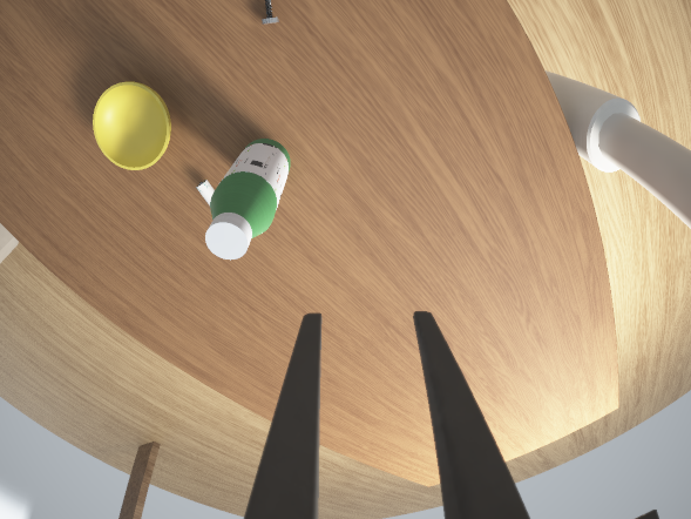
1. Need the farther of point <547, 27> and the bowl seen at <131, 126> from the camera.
Point <547, 27>
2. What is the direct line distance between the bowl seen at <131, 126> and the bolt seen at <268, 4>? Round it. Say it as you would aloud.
Nineteen centimetres
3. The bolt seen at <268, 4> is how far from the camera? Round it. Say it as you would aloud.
Twenty-three centimetres
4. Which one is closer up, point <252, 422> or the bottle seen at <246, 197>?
The bottle seen at <246, 197>
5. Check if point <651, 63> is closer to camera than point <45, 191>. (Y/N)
N
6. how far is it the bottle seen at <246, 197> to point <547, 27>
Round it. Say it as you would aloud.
One hundred one centimetres
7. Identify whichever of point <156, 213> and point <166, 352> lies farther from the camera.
Point <166, 352>
